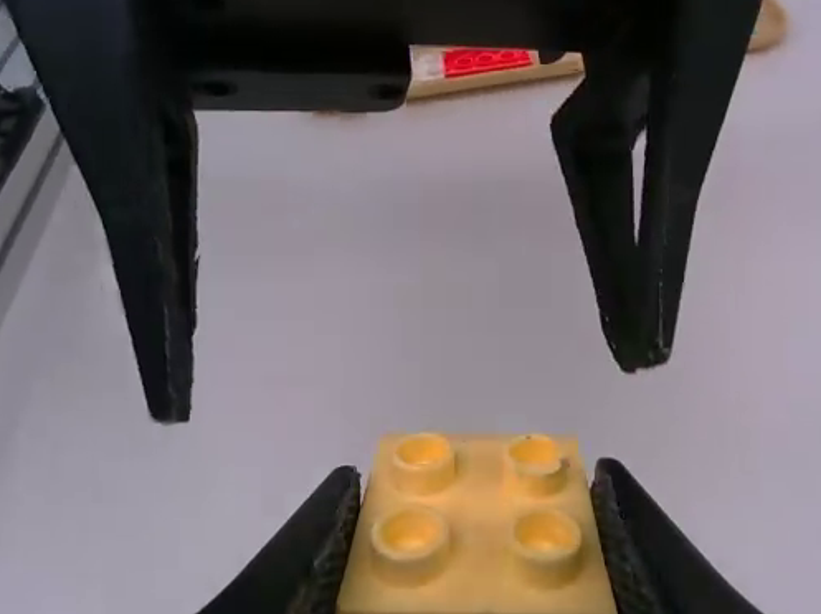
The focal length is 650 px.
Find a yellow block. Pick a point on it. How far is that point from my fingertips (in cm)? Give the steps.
Where the fingertips would meet: at (479, 500), depth ≈ 9.5 cm
Yellow block: at (478, 557), depth ≈ 7.8 cm
Forward = object depth − fingertip depth = 7.8 − 9.5 = -1.7 cm
Right of the fingertips ≈ 0.0 cm
Down from the fingertips ≈ 0.0 cm
Straight-line distance = √(forward² + right² + down²) = √((-1.7)² + 0.0² + 0.0²) = 1.7 cm
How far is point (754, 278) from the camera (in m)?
0.34
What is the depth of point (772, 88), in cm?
44.9
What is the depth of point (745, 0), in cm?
12.4
